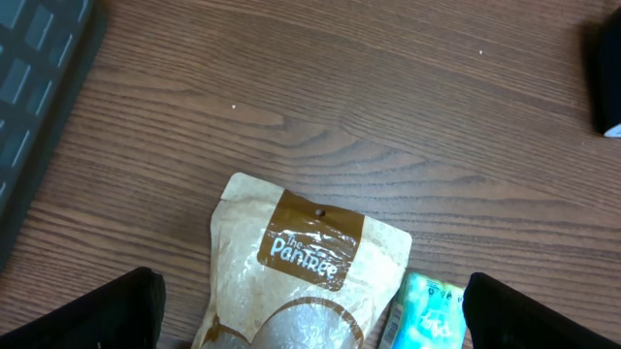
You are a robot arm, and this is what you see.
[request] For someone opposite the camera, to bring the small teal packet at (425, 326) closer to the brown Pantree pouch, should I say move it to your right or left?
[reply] right
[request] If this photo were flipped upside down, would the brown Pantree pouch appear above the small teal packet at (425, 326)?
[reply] no
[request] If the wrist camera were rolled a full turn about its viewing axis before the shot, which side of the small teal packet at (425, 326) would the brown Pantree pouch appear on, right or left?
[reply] left
